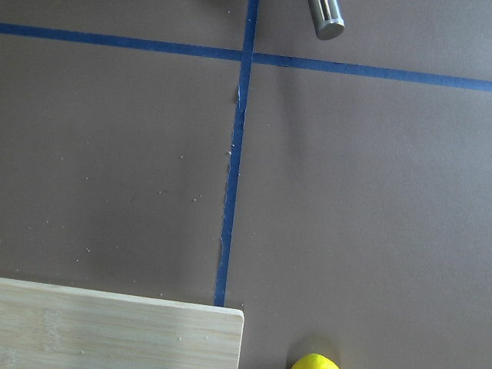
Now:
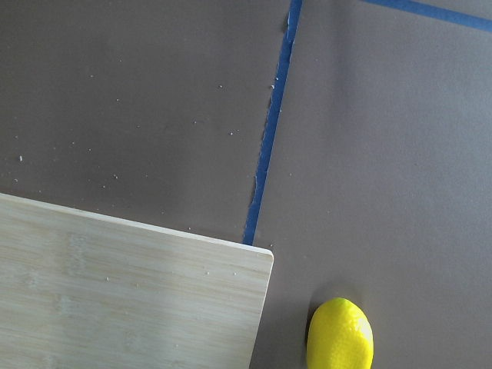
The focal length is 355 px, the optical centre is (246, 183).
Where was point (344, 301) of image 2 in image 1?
[317, 357]
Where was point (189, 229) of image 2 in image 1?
[160, 295]
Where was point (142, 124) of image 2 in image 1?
[110, 198]
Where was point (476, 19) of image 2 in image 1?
[414, 74]
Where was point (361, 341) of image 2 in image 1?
out of view
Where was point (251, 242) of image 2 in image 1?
[222, 303]
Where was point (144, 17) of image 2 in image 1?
[107, 101]
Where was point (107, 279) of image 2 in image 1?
[82, 352]
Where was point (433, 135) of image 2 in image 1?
[388, 184]
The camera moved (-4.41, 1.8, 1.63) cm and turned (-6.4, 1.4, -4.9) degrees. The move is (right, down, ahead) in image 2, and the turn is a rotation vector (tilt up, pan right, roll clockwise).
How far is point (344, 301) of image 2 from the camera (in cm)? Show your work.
Match in image 1: (317, 357)
Lens distortion: small
Without the rotation = (317, 357) rotated by (6.4, -1.4, 4.9) degrees = (292, 314)
Parallax in x = 292 - 344 = -52 px
Pixels from centre = 292 - 246 = 46 px
Depth = (focal length × move right - pixels from centre × move ahead) / parallax = (355 × (-4.41) - 46 × 1.63) / (-52) = (-1565.55 - 74.98) / (-52) = -1640.53 / (-52) = 31.5 cm
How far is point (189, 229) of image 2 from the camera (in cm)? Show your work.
Match in image 1: (160, 295)
Lens distortion: small
Without the rotation = (160, 295) rotated by (6.4, -1.4, 4.9) degrees = (146, 245)
Parallax in x = 146 - 189 = -43 px
Pixels from centre = 146 - 246 = -100 px
Depth = (focal length × move right - pixels from centre × move ahead) / parallax = (355 × (-4.41) - (-100) × 1.63) / (-43) = (-1565.55 - (-163)) / (-43) = -1402.55 / (-43) = 32.6 cm
